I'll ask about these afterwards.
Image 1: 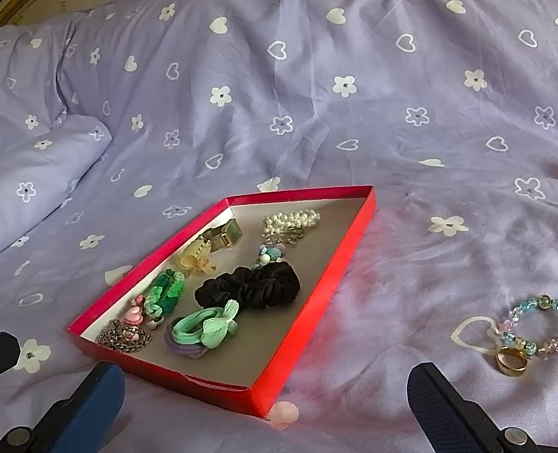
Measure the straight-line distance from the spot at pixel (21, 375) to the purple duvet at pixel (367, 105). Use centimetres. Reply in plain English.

The 3D distance between the spot at pixel (21, 375) and the purple duvet at pixel (367, 105) comes to 63.0 cm.

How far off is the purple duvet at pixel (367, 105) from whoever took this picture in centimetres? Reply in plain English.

The purple duvet at pixel (367, 105) lies at roughly 57.4 cm from the camera.

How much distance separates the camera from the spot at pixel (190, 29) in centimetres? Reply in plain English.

In this image, the depth of the spot at pixel (190, 29) is roughly 61.4 cm.

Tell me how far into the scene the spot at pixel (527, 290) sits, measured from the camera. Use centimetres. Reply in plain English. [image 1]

From the lens, the spot at pixel (527, 290) is about 21.5 cm away.

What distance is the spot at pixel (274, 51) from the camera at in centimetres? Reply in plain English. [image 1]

The spot at pixel (274, 51) appears at a camera distance of 58.6 cm.

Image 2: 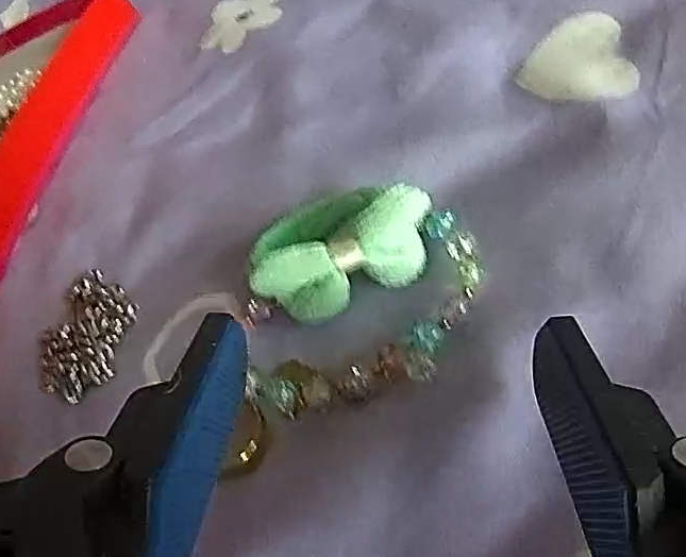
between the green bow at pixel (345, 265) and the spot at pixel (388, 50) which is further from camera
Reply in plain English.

Between the green bow at pixel (345, 265) and the spot at pixel (388, 50), the more distant from the lens is the spot at pixel (388, 50).

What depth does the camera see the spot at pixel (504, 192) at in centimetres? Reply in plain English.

In camera coordinates, the spot at pixel (504, 192) has a depth of 16.5 cm.

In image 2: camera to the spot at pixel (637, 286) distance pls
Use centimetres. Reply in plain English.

Judging by eye, the spot at pixel (637, 286) is 13.5 cm from the camera.

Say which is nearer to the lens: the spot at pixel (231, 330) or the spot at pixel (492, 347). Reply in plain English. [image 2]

Of the spot at pixel (492, 347) and the spot at pixel (231, 330), the one nearer the lens is the spot at pixel (231, 330).

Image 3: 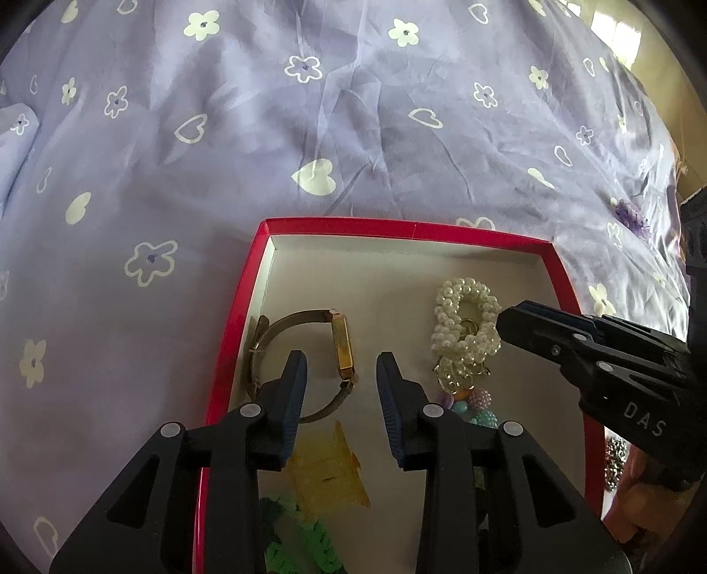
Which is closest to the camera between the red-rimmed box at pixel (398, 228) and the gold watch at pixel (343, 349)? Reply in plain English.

Looking at the red-rimmed box at pixel (398, 228) and the gold watch at pixel (343, 349), the camera sits closer to the gold watch.

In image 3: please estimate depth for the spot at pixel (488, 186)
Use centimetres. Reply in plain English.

The spot at pixel (488, 186) appears at a camera distance of 20.9 cm.

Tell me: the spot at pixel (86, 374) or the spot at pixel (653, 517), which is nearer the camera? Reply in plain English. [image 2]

The spot at pixel (86, 374) and the spot at pixel (653, 517) differ in depth, and the closer of them is the spot at pixel (653, 517).

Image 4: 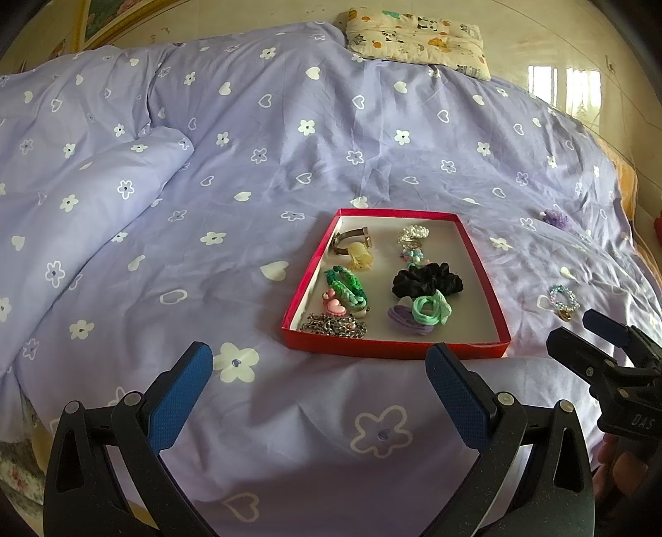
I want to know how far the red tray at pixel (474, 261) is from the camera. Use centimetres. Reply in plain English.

Looking through the camera, the red tray at pixel (474, 261) is about 28.5 cm away.

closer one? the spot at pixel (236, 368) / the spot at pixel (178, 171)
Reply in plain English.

Comparing the spot at pixel (236, 368) with the spot at pixel (178, 171), the nearer to the camera is the spot at pixel (236, 368).

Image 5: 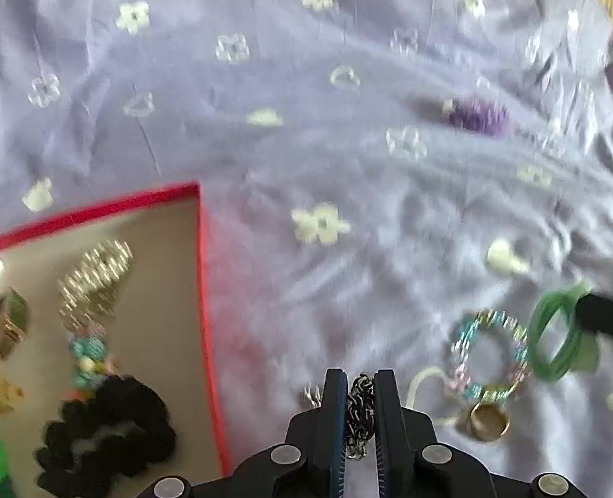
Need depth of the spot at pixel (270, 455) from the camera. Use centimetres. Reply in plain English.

The distance between the lens and the spot at pixel (270, 455) is 7.7 cm.

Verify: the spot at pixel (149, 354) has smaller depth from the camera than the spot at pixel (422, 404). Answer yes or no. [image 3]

no

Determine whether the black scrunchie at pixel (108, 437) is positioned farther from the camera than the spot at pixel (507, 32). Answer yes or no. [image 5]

no

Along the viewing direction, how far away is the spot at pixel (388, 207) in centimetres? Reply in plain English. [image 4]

The estimated depth of the spot at pixel (388, 207) from the camera is 47.7 cm.

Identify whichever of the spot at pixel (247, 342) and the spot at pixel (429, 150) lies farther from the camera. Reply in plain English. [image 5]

Of the spot at pixel (247, 342) and the spot at pixel (429, 150), the more remote from the camera is the spot at pixel (429, 150).

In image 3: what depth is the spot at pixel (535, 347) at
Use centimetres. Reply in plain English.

The distance from the camera to the spot at pixel (535, 347) is 10.3 cm.

